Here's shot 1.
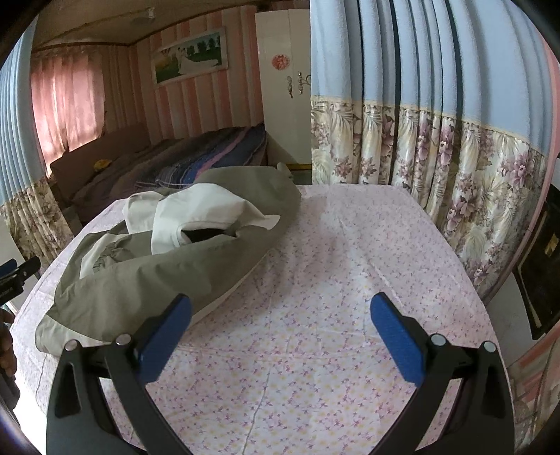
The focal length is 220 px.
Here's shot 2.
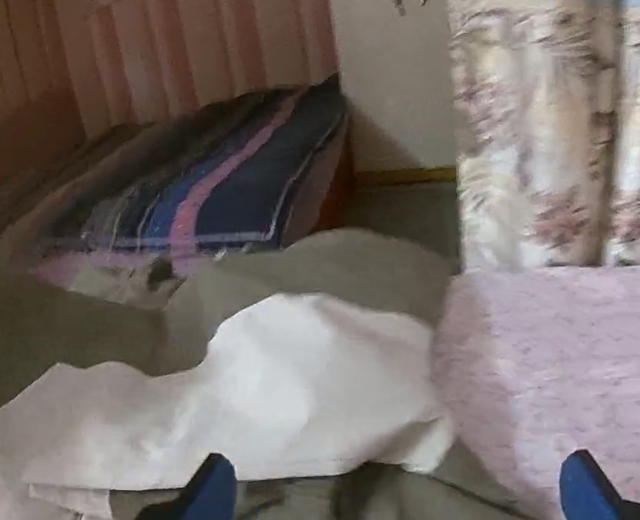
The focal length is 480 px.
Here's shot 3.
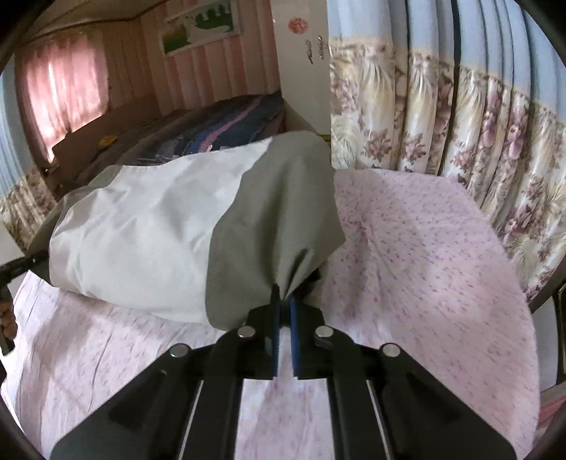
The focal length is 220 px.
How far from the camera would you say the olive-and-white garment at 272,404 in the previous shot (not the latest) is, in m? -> 0.241 metres
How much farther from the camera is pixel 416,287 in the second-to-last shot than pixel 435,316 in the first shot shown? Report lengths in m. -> 0.127 metres
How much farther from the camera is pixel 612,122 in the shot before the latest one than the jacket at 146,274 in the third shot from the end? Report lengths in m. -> 0.128 metres
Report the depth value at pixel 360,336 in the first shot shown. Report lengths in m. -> 0.222 metres
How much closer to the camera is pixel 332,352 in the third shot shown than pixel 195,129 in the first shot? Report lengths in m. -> 3.001 metres
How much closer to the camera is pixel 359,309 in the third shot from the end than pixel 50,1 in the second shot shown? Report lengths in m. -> 2.597 metres
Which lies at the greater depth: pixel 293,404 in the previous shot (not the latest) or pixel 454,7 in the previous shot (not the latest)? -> pixel 454,7 in the previous shot (not the latest)
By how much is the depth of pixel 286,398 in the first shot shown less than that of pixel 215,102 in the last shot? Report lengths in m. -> 2.533 metres
